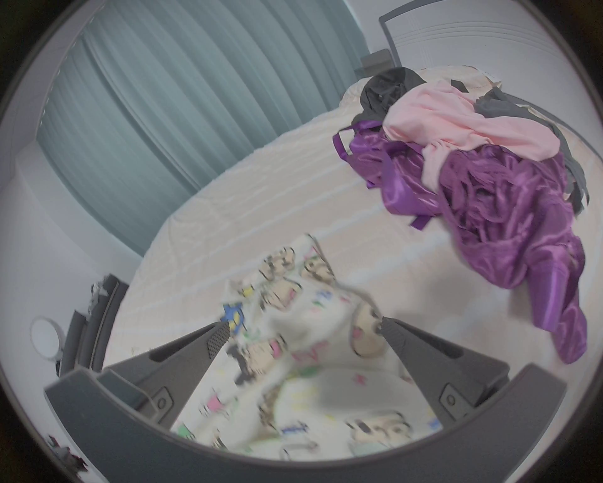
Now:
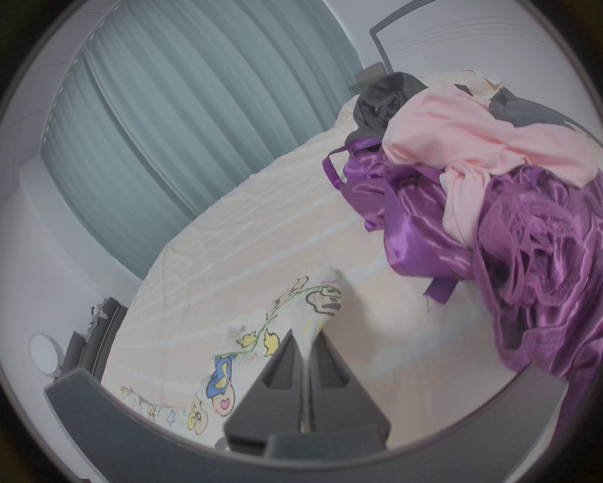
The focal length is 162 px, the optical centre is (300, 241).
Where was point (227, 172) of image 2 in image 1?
[229, 146]
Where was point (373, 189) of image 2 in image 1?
[374, 158]
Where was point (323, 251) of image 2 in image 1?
[334, 202]
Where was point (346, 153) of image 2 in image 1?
[351, 131]
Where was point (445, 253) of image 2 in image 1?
[422, 197]
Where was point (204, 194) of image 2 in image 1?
[205, 168]
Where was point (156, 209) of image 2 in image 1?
[156, 183]
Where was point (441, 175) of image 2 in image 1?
[423, 149]
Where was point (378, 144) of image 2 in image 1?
[379, 126]
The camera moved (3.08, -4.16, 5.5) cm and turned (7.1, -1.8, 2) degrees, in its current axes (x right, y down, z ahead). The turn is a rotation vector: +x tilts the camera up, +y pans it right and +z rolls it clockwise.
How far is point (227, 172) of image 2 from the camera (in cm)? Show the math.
Match in image 1: (229, 146)
Lens distortion: too large to triangulate
Depth by eye ≈ 111.9 cm
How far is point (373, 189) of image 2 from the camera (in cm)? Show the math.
Match in image 1: (374, 158)
Lens distortion: too large to triangulate
Depth by eye ≈ 17.0 cm
